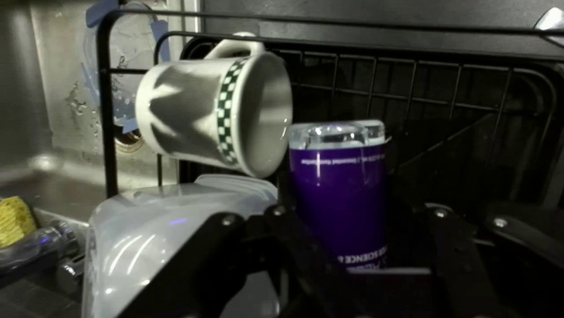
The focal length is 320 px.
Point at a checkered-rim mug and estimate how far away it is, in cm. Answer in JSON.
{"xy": [214, 100], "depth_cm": 19.7}
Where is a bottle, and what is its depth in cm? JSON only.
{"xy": [337, 149], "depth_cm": 14.4}
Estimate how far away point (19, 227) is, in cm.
51.1
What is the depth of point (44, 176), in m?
0.645
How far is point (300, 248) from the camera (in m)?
0.095
